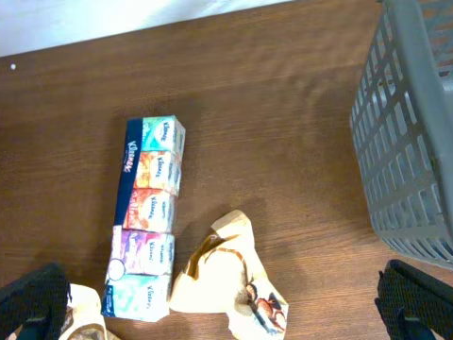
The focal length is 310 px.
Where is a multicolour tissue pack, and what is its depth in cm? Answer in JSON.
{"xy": [140, 267], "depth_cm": 37.9}
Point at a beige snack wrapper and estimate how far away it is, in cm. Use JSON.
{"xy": [224, 284], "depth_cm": 38.5}
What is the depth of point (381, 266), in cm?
40.5
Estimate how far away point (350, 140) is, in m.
0.456
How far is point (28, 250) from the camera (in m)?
0.468
